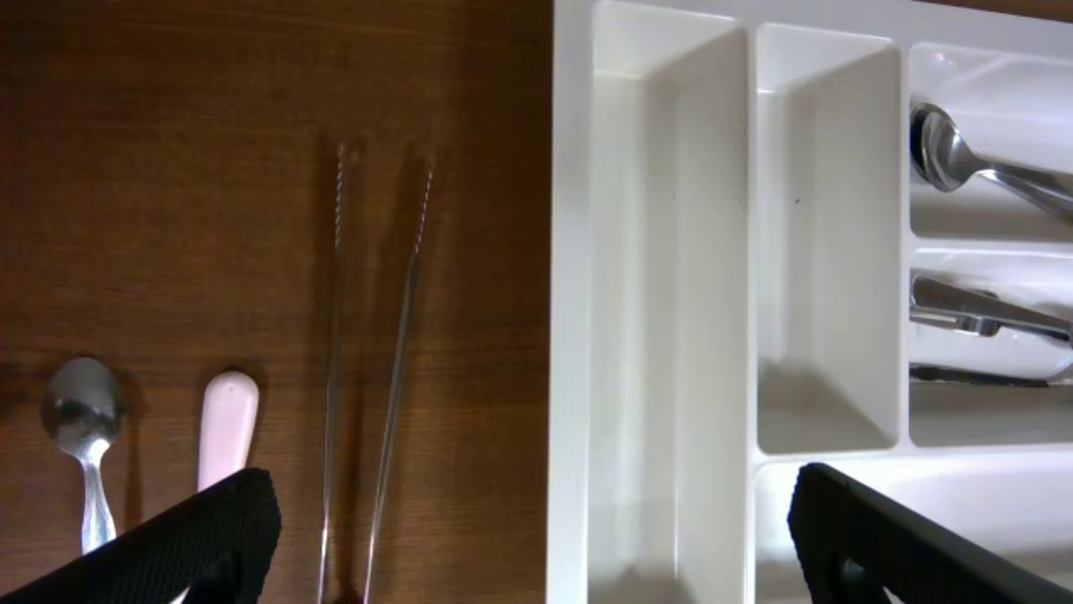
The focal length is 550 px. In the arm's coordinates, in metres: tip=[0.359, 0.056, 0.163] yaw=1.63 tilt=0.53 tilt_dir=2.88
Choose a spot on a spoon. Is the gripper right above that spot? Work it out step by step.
Spoon: pixel (84, 403)
Spot straight below the gripper: (471, 388)
Offset right in the picture ≈ -0.165 m
Offset up in the picture ≈ -0.004 m
Picture right, in the arm's axes = (cos(yaw), sin(yaw)) = (cos(1.63), sin(1.63)) = (-0.059, 0.998)
Picture up, in the arm's axes = (-sin(yaw), cos(yaw)) = (-0.998, -0.059)
Move = offset right × picture right + offset up × picture up = -0.165 × (-0.059, 0.998) + (-0.004) × (-0.998, -0.059) = (0.014, -0.164) m
Target = tip + move = (0.359, 0.056) + (0.014, -0.164) = (0.373, -0.108) m
Length of the move = √(0.014² + (-0.164)²) = 0.165 m
Lined up (within 0.02 m)? 0.165 ≥ 0.02, so no
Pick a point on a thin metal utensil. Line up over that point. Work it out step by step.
Thin metal utensil: pixel (414, 257)
Spot straight below the gripper: (471, 388)
Offset right in the picture ≈ -0.027 m
Offset up in the picture ≈ 0.063 m
Picture right, in the arm's axes = (cos(yaw), sin(yaw)) = (cos(1.63), sin(1.63)) = (-0.059, 0.998)
Picture up, in the arm's axes = (-sin(yaw), cos(yaw)) = (-0.998, -0.059)
Move = offset right × picture right + offset up × picture up = -0.027 × (-0.059, 0.998) + 0.063 × (-0.998, -0.059) = (-0.061, -0.031) m
Target = tip + move = (0.359, 0.056) + (-0.061, -0.031) = (0.298, 0.025) m
Length of the move = √((-0.061)² + (-0.031)²) = 0.068 m
Lined up before moving (within 0.02 m)? 0.068 ≥ 0.02, so no
